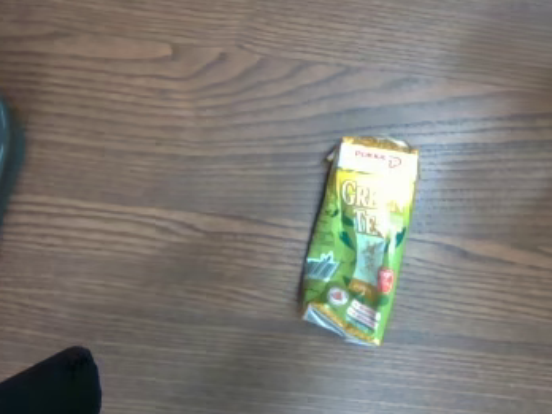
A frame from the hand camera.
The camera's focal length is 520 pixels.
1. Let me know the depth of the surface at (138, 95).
about 39.7 cm
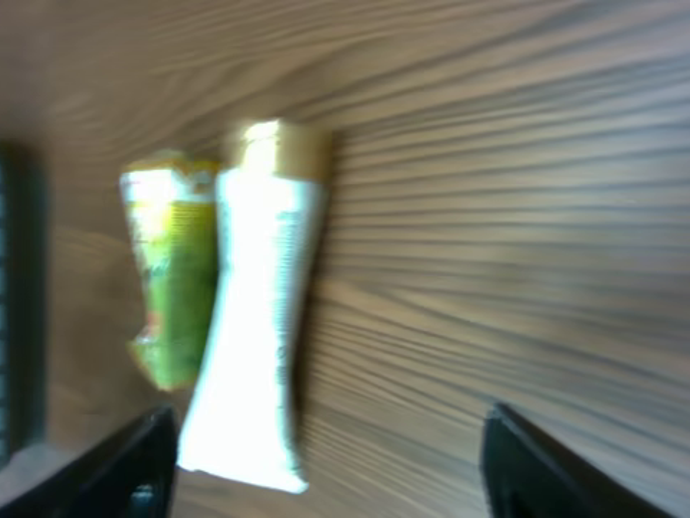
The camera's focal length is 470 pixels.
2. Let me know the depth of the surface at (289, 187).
about 21.7 cm
